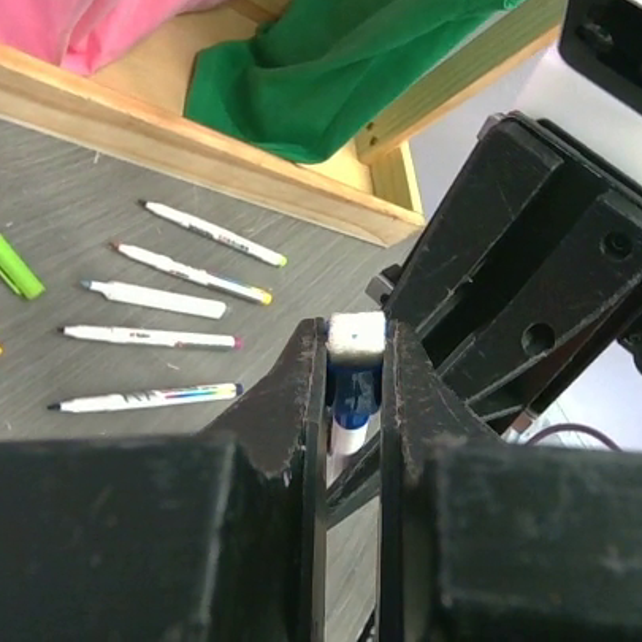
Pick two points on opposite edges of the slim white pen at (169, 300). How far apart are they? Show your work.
Physical span ~ 10.4 cm
Edge pixels: (82, 285), (226, 311)
Span in pixels = sqrt((226 - 82)**2 + (311 - 285)**2) = 146 px
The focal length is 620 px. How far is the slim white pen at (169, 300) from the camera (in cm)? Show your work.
Depth = focal length * physical span / span in pixels = 620 * 10.4 / 146 = 44.2 cm
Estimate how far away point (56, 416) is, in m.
0.357
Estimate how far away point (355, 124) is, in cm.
49.3
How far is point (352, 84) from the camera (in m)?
0.470
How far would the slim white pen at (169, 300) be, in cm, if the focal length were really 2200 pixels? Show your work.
Depth = focal length * physical span / span in pixels = 2200 * 10.4 / 146 = 156.7 cm
